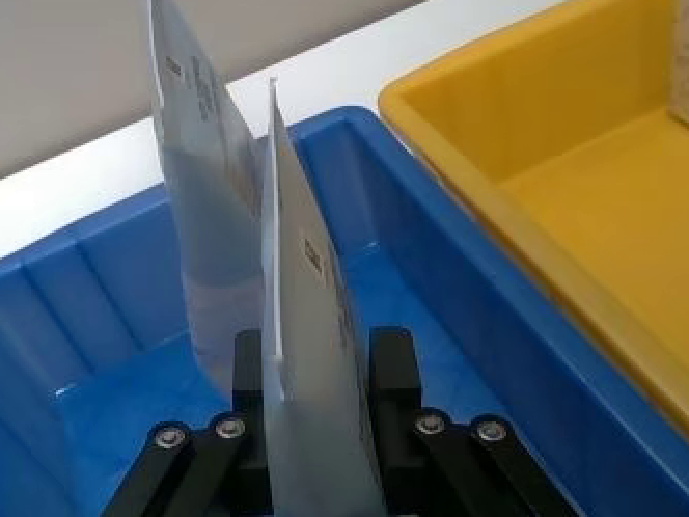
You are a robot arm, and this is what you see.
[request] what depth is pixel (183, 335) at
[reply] Approximately 0.343 meters.
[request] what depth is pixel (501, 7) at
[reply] Approximately 0.508 meters.
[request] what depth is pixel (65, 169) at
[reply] Approximately 0.462 meters.
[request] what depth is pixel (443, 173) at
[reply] Approximately 0.285 meters.
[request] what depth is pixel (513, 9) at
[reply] Approximately 0.503 meters.
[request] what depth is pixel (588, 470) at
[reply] Approximately 0.234 meters.
